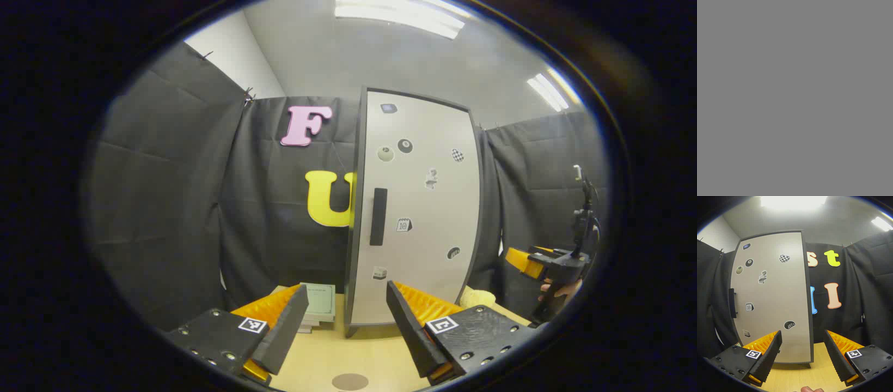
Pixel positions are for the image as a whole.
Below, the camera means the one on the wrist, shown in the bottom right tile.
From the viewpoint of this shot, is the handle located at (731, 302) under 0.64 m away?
Yes.

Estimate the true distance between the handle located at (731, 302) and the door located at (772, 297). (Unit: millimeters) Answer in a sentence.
In the real scene, the handle located at (731, 302) and the door located at (772, 297) are separated by 189 mm, point to point.

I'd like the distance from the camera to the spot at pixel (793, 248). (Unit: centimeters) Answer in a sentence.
The distance from the camera to the spot at pixel (793, 248) is 34.9 cm.

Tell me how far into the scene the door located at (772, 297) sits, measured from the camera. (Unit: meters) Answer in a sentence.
The estimated depth of the door located at (772, 297) from the camera is 0.340 m.

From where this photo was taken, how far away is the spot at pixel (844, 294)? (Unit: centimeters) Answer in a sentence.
From the viewpoint of this photo, the spot at pixel (844, 294) is 83.0 cm away.

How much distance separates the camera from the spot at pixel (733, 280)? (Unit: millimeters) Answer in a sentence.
Looking through the camera, the spot at pixel (733, 280) is about 343 mm away.

